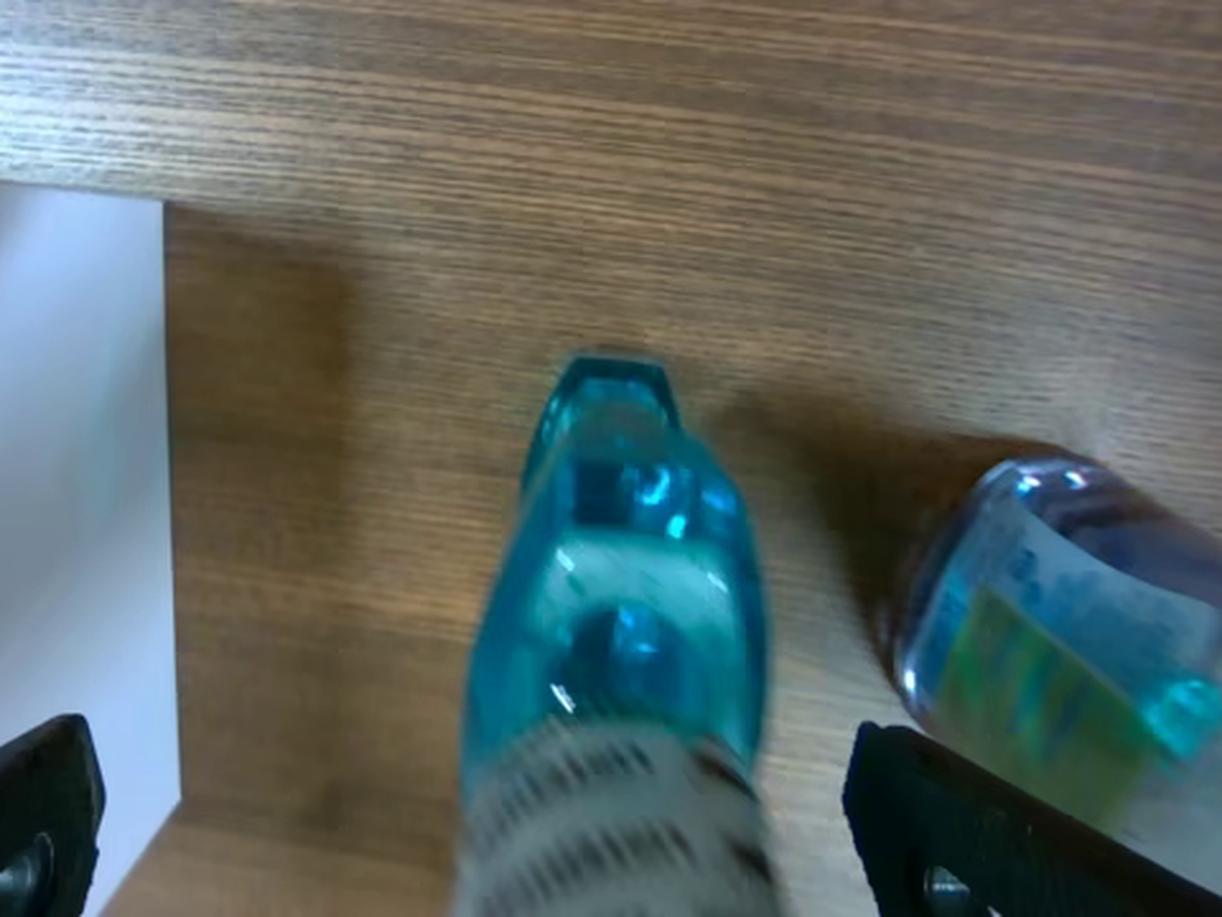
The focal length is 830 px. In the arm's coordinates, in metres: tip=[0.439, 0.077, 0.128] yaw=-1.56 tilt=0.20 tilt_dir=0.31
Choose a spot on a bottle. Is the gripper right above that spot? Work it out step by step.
Bottle: at (627, 612)
Going straight down, the gripper lands at: (492, 759)
Gap right in the image ≈ 0.015 m
Gap up in the image ≈ 0.019 m
Image right, in the arm's axes = (cos(yaw), sin(yaw)) = (cos(-1.56), sin(-1.56)) = (0.011, -1.000)
Image up, in the arm's axes = (-sin(yaw), cos(yaw)) = (1.000, 0.011)
Move = gap right × image right + gap up × image up = 0.015 × (0.011, -1.000) + 0.019 × (1.000, 0.011) = (0.019, -0.015) m
Target = tip + move = (0.439, 0.077) + (0.019, -0.015) = (0.458, 0.062) m
Distance to move = √(0.019² + (-0.015)²) = 0.024 m
Lined up (within 0.02 m)? 0.024 ≥ 0.02, so no
